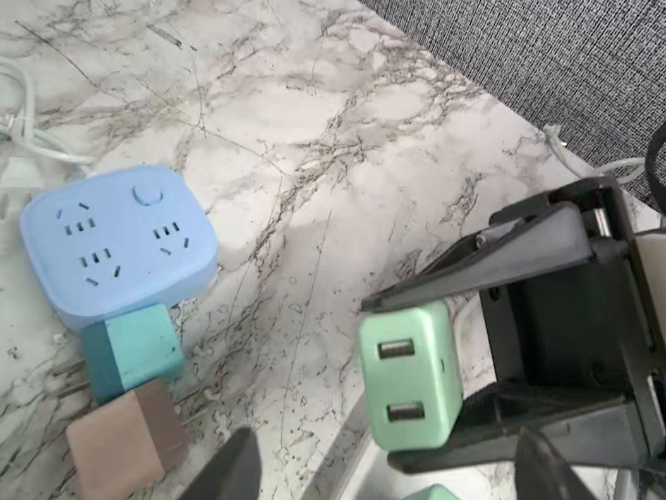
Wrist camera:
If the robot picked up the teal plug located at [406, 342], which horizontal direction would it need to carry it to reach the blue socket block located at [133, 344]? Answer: left
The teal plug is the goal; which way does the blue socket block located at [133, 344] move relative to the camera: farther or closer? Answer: closer
